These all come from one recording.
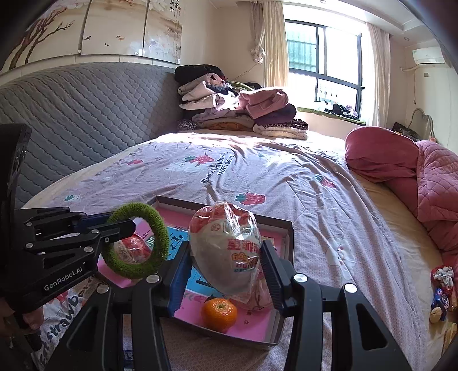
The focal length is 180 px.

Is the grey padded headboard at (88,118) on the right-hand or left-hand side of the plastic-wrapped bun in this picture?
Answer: left
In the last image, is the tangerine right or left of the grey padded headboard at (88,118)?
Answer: right
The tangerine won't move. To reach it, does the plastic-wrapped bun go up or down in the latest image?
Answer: down
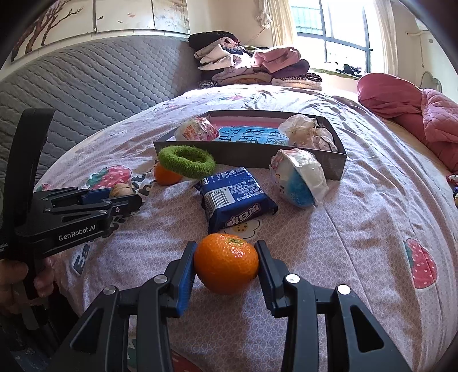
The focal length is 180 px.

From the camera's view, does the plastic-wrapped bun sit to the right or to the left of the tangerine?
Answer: right
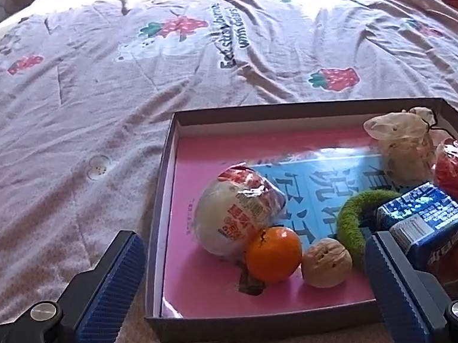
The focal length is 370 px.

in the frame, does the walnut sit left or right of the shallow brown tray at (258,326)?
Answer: right
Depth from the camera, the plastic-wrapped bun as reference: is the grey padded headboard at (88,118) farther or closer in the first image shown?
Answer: farther
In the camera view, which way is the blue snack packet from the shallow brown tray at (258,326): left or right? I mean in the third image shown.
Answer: right
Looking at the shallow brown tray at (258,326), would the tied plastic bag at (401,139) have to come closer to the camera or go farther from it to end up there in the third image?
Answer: closer
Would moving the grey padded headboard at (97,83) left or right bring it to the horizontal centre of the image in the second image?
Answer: right
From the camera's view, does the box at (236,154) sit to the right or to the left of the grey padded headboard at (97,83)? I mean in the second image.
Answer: right
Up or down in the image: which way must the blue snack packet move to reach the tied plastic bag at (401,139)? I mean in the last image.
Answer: up
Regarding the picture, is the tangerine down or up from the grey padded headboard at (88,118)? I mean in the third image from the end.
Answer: down
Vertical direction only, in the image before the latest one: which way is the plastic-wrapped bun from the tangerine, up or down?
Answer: up
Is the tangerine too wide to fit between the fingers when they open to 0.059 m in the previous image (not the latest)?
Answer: no
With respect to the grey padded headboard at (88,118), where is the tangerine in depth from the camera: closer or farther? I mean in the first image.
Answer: closer
